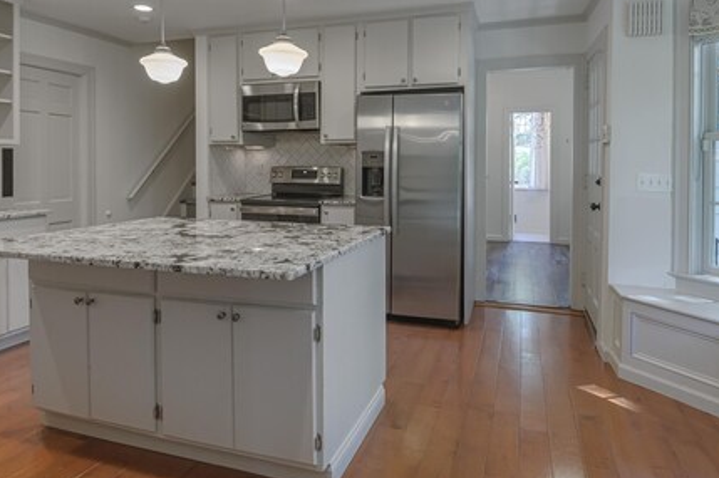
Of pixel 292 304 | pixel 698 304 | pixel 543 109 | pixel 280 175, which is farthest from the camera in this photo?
pixel 543 109

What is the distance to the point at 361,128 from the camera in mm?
4248

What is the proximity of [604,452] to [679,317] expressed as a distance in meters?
0.97

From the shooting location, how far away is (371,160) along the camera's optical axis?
14.0ft

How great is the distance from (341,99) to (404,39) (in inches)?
28.0

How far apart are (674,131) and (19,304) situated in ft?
14.4

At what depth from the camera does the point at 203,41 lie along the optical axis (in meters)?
4.73

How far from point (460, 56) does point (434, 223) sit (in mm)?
1323

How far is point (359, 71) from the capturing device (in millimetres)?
4312

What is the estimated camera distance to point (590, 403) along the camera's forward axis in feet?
9.63

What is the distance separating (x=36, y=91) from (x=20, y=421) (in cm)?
296

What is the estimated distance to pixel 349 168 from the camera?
480cm

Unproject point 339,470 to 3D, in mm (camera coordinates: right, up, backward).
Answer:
(-84, -921, -2215)

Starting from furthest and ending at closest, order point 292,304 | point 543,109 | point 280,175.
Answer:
point 543,109
point 280,175
point 292,304

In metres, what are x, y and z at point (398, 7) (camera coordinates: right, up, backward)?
(0.30, 1.83, -4.07)

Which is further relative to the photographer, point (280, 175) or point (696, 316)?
point (280, 175)

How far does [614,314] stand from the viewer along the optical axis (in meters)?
3.45

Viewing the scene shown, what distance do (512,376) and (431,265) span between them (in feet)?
3.86

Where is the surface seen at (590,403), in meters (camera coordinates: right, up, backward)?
(1.22, -0.86, -2.94)

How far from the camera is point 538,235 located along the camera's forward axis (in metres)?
9.11

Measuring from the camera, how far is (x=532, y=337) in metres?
4.00

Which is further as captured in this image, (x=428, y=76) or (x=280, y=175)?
(x=280, y=175)

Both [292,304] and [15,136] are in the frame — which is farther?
[15,136]
